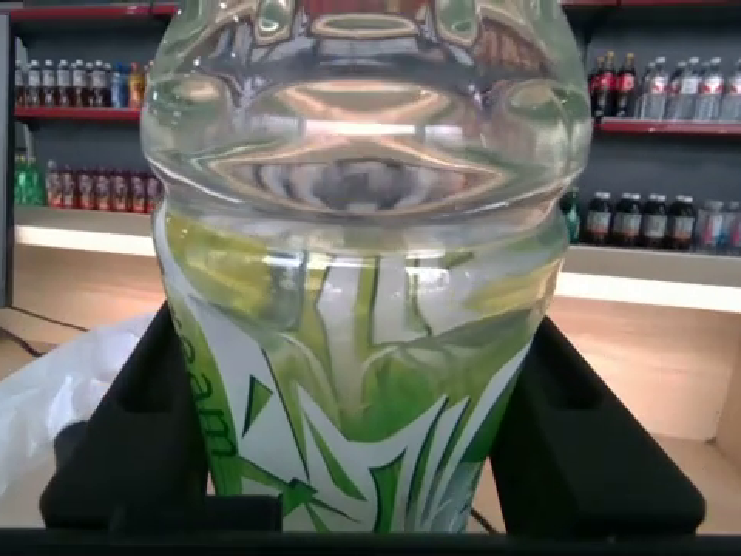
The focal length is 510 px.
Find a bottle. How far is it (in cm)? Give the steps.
Location: (713, 79)
Endpoints: (704, 121), (718, 57)
Apparent span = √((718 − 704)² + (121 − 57)²) = 66 px
Physical span ≈ 19.4 cm
Depth = focal length × physical span / apparent span = 510 × 19.4 / 66 = 149.9 cm
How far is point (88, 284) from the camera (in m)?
0.602
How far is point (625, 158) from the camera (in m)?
1.718
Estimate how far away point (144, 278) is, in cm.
58.3
